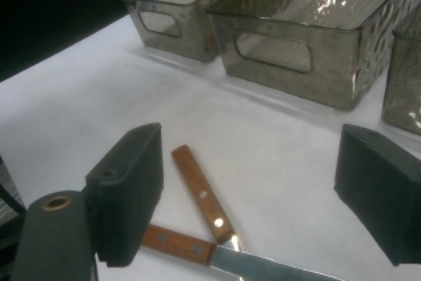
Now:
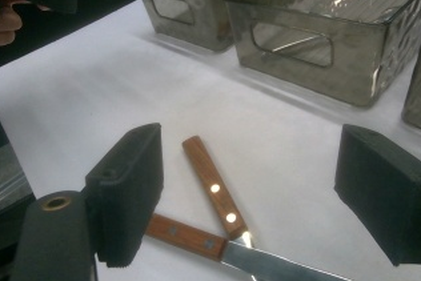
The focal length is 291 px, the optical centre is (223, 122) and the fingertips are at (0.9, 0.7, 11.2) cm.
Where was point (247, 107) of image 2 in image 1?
[234, 114]
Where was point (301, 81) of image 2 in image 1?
[285, 88]
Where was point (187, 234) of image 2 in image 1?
[176, 240]
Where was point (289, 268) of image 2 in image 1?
[276, 268]
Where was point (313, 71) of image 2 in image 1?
[296, 77]
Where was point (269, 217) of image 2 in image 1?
[257, 221]
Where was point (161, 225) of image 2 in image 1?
[151, 233]
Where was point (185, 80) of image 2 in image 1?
[175, 91]
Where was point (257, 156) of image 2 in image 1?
[245, 162]
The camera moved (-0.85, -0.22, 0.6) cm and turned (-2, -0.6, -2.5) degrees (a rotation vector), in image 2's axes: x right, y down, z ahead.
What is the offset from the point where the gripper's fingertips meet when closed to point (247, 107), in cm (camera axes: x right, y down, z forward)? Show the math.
Match in image 1: (234, 114)
Lens distortion: small
With the camera's turn undone = (234, 114) rotated by (2, 0.6, 2.5) degrees = (238, 104)
Disparity in x = 238 - 247 = -9 px, too small to triangulate
Depth by eye ≈ 27.4 cm
Right of the camera = (x - centre x) * depth / focal length = (247 - 223) * 27.4 / 291 = 2.3 cm
Down from the camera = (y - centre y) * depth / focal length = (107 - 122) * 27.4 / 291 = -1.4 cm
Offset = (right, down, depth) - fingertips = (2.3, -1.4, 27.4) - (0.9, 0.7, 11.2) = (1.4, -2.1, 16.2) cm
Between the fingers? no
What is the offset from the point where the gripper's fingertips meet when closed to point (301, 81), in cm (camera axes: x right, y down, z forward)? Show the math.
Match in image 1: (285, 88)
Lens distortion: small
With the camera's turn undone = (285, 88) rotated by (2, 0.6, 2.5) degrees = (290, 80)
Disparity in x = 290 - 301 = -11 px
Pixels from centre = 290 - 223 = 67 px
Depth = (focal length * move right - pixels from centre * move ahead) / disparity = (291 * (-0.85) - 67 * 0.6) / (-11) = (-247.35 - 40.2) / (-11) = -287.55 / (-11) = 26.1 cm
Right of the camera = (x - centre x) * depth / focal length = (301 - 223) * 26.1 / 291 = 7.0 cm
Down from the camera = (y - centre y) * depth / focal length = (81 - 122) * 26.1 / 291 = -3.7 cm
Offset = (right, down, depth) - fingertips = (7.0, -3.7, 26.1) - (0.9, 0.7, 11.2) = (6.1, -4.4, 14.9) cm
Between the fingers? no
